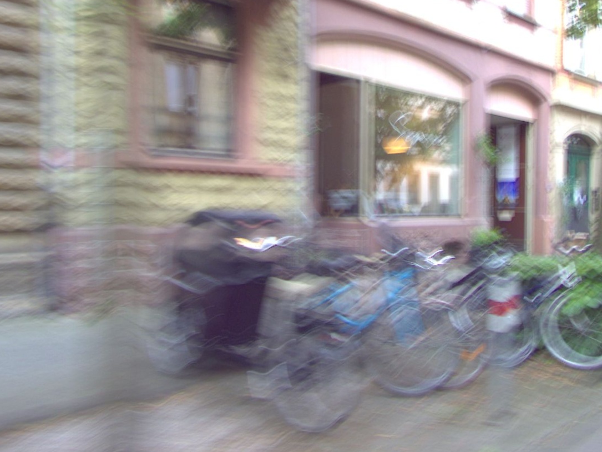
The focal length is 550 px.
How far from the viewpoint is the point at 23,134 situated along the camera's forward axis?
5696 millimetres

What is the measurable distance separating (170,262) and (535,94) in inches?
451

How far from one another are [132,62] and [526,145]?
12886 millimetres

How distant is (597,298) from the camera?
536cm

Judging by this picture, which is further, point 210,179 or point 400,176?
point 400,176

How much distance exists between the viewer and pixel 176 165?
6841mm

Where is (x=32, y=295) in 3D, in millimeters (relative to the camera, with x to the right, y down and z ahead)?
(-2841, 703, 5861)

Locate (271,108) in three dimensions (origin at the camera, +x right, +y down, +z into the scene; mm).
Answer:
(-418, -1614, 7787)

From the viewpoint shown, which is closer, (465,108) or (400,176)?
(465,108)

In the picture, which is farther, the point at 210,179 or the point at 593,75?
the point at 593,75

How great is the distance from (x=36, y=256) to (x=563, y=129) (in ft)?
41.8

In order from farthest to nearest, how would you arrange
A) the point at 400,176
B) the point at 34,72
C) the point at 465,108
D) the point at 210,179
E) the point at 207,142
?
the point at 400,176 > the point at 465,108 > the point at 207,142 > the point at 210,179 > the point at 34,72

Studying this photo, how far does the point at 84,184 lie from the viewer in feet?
20.0

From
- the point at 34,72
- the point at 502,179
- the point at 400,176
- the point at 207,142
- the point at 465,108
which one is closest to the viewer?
the point at 34,72

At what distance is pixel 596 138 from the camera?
15.2 metres

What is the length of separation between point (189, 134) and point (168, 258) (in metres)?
2.93

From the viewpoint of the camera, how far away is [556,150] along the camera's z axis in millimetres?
13644

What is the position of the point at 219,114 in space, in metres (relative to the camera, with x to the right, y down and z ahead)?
(-1.18, -1.57, 7.97)

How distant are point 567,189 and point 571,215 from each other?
9.46 ft

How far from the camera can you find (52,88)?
6.00 meters

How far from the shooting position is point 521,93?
13.1 meters

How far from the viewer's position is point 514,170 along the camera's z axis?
1406 centimetres

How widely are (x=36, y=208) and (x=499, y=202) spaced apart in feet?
38.4
